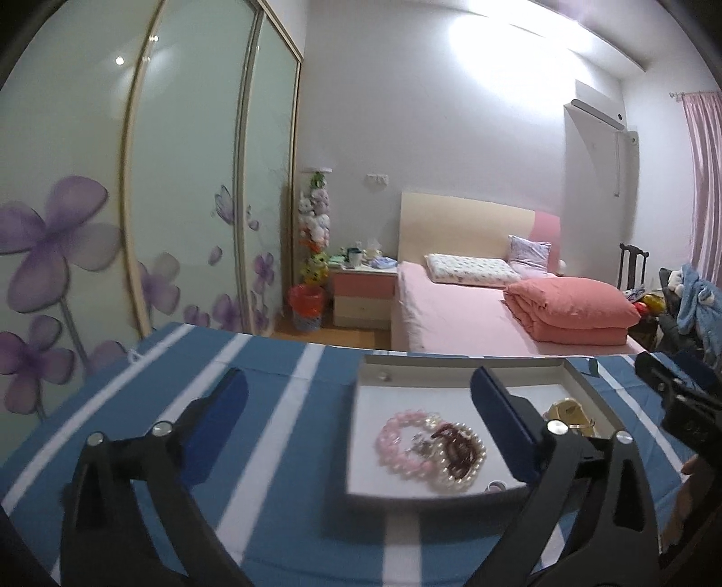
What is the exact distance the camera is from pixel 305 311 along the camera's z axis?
1.95 m

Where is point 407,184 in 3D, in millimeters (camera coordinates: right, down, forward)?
(374, -869, 2056)

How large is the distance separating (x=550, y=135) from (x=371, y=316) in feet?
7.61

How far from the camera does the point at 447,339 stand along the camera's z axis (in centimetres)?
110.4

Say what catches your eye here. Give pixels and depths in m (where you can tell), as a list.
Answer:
- striped cloth (270, 406): 0.296 m
- shallow white tray (456, 363): 0.354 m
- small stud (384, 375): 0.355 m
- pink bead bracelet (397, 435)
- white pearl bracelet (460, 473)
- small ring (495, 487)

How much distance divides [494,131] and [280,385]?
2.44 meters

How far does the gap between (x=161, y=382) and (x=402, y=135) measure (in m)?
2.23

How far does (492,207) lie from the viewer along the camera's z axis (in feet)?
6.53

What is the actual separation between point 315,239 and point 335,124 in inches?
38.68

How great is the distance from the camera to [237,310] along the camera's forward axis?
146.5 centimetres

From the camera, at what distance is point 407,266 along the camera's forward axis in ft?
6.80

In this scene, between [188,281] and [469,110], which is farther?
[469,110]

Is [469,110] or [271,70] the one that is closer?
[271,70]

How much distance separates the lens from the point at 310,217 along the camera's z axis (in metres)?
1.97

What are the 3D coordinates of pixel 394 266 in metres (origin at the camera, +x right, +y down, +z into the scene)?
(0.249, -0.205, 2.009)

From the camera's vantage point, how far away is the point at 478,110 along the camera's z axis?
1.79 metres

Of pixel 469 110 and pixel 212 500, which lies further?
pixel 469 110

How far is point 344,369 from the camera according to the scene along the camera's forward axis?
15.01 inches
